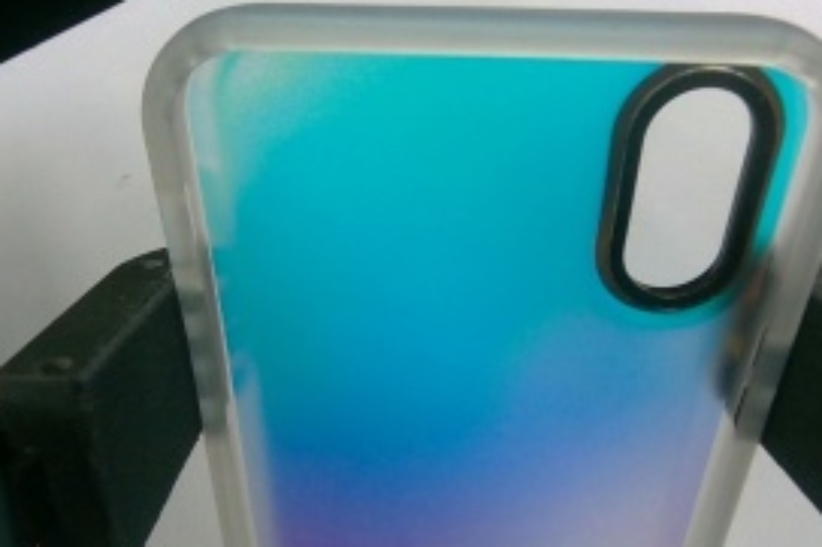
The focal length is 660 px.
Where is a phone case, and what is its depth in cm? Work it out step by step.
Location: (485, 406)
Edges: (188, 330), (793, 330)
Apparent span = 793 - 188 = 605 px
Real span ≈ 7.1 cm
Distance = focal length · real span / apparent span = 660 · 7.1 / 605 = 7.7 cm
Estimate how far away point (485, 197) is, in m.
0.068
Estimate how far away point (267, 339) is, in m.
0.077
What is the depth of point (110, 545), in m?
0.066
